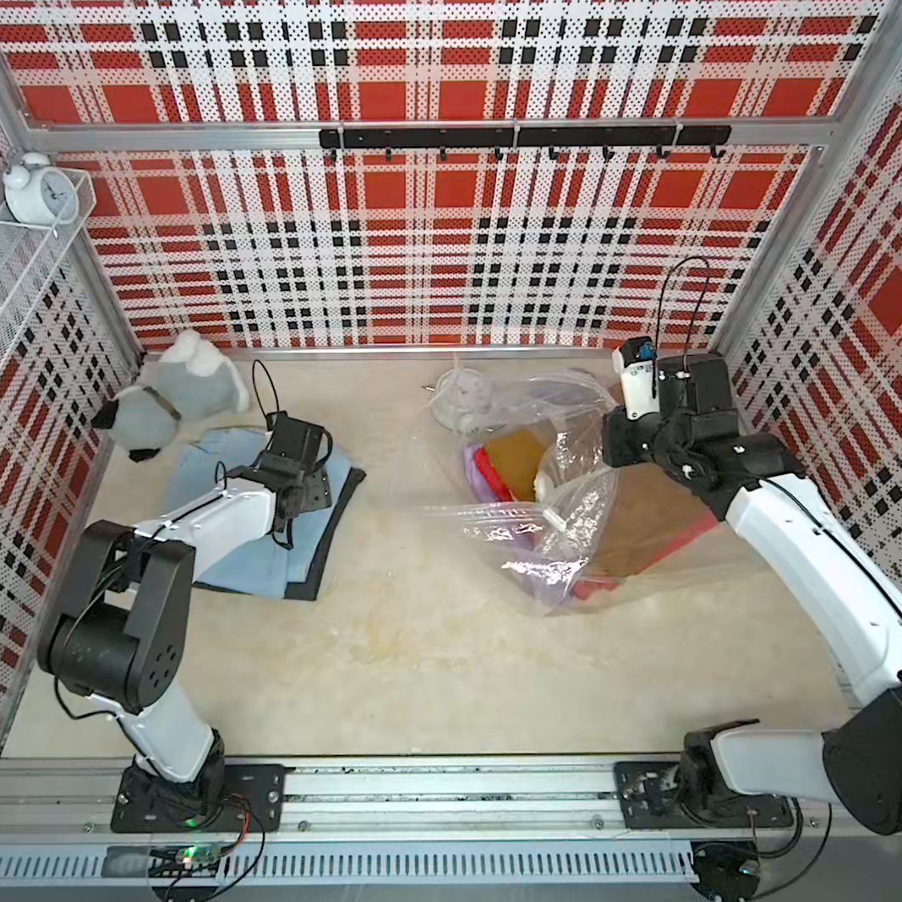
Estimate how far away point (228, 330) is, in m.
1.254
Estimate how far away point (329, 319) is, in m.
1.251
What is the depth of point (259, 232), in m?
1.076
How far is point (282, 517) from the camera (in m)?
0.710
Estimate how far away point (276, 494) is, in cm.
67.9
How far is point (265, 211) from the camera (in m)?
1.045
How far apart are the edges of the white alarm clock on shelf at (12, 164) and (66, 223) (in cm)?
9.1
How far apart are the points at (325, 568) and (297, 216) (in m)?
0.586
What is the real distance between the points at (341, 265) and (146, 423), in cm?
44.2
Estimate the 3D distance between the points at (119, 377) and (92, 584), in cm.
85.5
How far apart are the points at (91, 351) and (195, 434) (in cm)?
26.3
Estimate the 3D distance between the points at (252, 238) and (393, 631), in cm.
69.8
